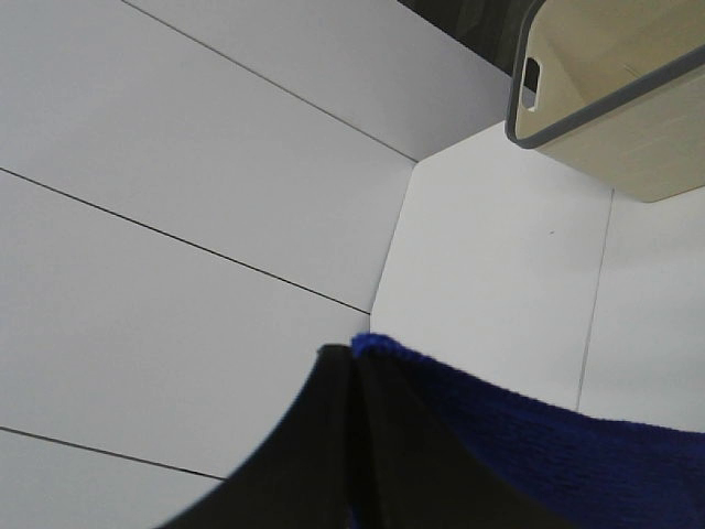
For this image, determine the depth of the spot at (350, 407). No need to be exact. The range from the camera to the spot at (350, 407) is 10 cm.
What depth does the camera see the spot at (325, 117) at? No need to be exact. The spot at (325, 117) appears at a camera distance of 116 cm.
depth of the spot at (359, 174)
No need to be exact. In camera coordinates, the spot at (359, 174) has a depth of 117 cm.
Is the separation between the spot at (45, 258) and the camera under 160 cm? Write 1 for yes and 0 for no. 1
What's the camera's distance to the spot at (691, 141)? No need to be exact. Seen from the camera, the spot at (691, 141) lies at a depth of 55 cm.
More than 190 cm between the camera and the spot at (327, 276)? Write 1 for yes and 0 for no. 0
